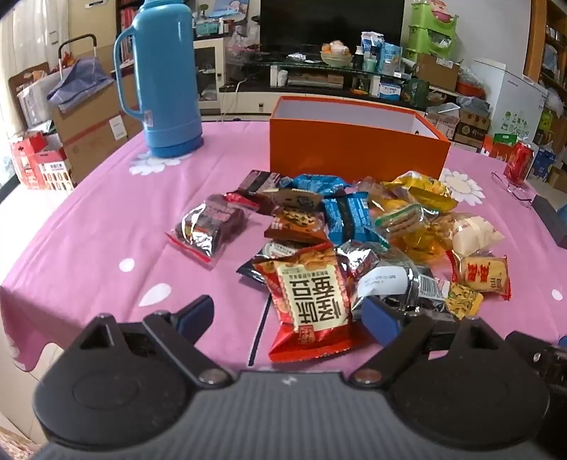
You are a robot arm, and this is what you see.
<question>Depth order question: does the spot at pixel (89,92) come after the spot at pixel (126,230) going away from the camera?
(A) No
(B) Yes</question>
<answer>B</answer>
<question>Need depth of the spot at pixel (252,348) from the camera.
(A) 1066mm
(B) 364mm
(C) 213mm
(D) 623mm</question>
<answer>C</answer>
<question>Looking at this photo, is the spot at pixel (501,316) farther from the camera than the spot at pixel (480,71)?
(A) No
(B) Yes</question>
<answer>A</answer>
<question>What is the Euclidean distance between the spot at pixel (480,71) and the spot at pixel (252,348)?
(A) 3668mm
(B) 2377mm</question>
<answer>B</answer>
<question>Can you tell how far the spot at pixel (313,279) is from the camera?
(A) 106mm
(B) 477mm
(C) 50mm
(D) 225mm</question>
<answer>D</answer>
